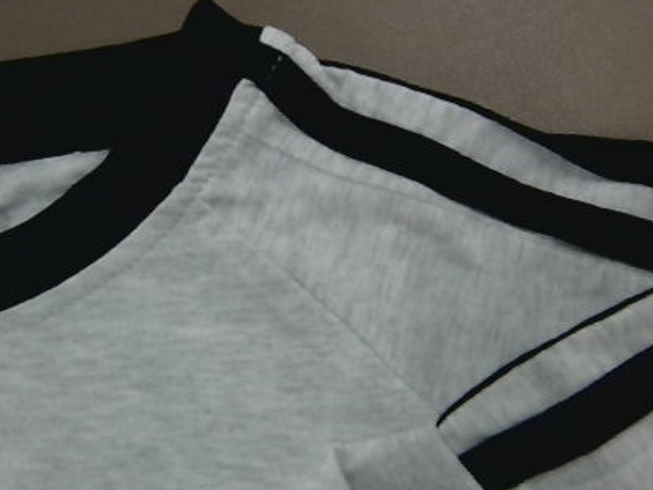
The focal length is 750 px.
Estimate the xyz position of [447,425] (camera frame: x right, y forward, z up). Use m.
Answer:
(0.028, 0.180, -0.042)

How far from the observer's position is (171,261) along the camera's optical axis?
0.636 ft

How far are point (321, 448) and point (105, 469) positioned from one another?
54 mm

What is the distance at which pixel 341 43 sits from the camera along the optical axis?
0.685ft

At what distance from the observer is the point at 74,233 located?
0.640ft

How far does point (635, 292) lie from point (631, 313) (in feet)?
0.065

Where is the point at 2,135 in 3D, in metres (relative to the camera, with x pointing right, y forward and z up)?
(-0.089, 0.201, 0.030)

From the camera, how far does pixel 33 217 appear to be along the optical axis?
196 mm

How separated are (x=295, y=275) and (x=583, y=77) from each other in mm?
94

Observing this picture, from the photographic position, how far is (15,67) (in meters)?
0.204

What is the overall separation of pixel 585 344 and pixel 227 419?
0.283 feet

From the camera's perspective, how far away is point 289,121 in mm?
198

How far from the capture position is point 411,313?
0.617ft

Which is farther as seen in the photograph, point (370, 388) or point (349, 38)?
point (349, 38)

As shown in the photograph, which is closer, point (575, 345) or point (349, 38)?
point (575, 345)

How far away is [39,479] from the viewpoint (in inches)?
7.24

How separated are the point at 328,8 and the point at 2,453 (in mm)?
147

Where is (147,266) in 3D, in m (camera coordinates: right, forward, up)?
(-0.047, 0.194, -0.006)

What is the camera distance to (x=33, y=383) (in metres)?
0.189

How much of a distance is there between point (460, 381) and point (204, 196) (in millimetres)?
80
